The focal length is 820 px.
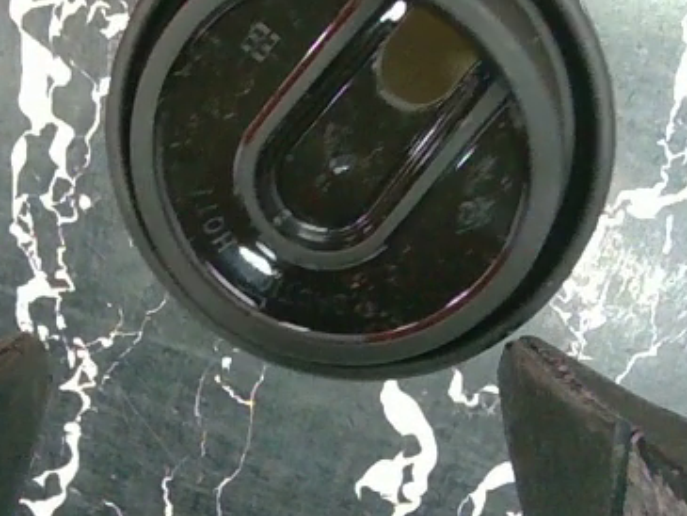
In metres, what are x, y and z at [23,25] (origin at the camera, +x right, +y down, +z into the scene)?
(-0.103, -0.074, 0.256)

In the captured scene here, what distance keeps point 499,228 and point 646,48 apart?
13.0cm

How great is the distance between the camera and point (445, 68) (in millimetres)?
125

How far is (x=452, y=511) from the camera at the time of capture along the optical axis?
291mm

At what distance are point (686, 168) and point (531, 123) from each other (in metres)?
0.139

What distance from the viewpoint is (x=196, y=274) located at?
143 mm

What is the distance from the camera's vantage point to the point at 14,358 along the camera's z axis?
134mm

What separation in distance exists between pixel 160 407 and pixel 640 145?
0.604 feet

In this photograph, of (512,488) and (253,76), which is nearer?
(253,76)

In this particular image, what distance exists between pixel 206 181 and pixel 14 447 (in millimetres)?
54

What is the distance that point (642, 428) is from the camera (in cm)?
9.9

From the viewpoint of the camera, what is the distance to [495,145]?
0.128 metres

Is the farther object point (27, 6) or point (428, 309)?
point (27, 6)

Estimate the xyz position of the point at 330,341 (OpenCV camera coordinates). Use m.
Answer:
(-0.002, 0.015, 0.142)

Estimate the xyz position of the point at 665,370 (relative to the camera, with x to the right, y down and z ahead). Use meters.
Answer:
(0.102, 0.036, 0.263)

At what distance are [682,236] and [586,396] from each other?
0.156 m

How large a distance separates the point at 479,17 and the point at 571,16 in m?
0.016

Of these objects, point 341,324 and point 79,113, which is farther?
point 79,113

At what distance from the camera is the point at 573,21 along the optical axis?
0.125 meters

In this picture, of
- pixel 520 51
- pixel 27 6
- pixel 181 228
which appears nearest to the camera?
pixel 520 51

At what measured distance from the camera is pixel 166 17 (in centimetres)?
13.4

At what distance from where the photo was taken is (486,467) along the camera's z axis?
283 mm

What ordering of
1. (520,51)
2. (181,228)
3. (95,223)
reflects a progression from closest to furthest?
(520,51) → (181,228) → (95,223)
